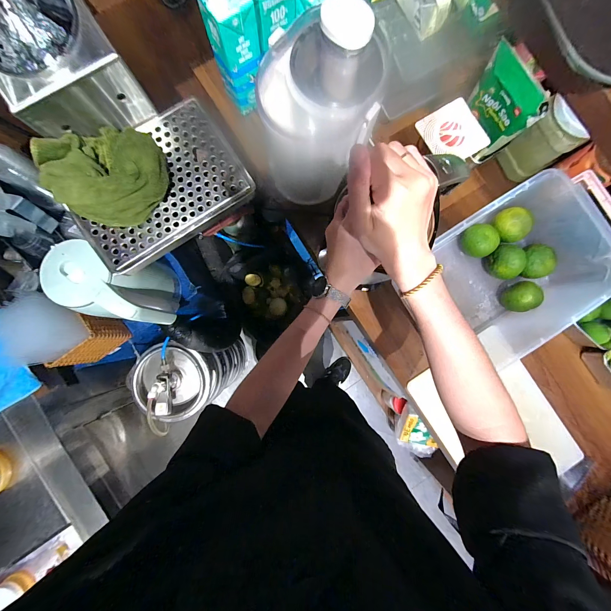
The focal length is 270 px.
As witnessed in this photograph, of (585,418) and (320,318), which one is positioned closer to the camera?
(320,318)

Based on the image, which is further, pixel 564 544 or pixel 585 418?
pixel 585 418

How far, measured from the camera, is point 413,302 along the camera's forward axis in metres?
0.268

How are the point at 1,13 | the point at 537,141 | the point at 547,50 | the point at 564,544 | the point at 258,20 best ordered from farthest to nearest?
the point at 537,141 → the point at 258,20 → the point at 547,50 → the point at 1,13 → the point at 564,544

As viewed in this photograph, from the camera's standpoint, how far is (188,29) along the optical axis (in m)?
0.578

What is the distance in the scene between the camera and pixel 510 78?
0.467 m

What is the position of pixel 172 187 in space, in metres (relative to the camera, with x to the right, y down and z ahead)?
(-0.187, -0.167, 0.376)

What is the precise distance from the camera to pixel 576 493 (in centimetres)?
57.0

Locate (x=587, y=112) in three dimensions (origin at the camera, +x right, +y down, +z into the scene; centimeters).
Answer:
(34.3, -23.5, 32.5)

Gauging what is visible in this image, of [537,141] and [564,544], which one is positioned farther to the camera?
[537,141]

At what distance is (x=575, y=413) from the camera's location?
599 mm

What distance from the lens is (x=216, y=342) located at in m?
1.073

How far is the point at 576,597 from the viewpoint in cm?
18.3

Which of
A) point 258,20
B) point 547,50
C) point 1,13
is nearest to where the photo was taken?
point 1,13

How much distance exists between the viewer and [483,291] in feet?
2.000

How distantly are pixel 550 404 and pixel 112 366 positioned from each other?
3.928ft

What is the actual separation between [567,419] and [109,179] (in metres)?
0.957

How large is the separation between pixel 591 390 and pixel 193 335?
1010 mm

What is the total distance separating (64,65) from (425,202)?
0.408 m

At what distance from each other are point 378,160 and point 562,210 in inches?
21.23

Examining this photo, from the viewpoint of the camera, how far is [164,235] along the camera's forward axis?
1.244ft

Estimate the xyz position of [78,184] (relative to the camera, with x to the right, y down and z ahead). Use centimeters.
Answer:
(-26.7, -14.2, 31.4)

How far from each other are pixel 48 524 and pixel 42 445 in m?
0.159
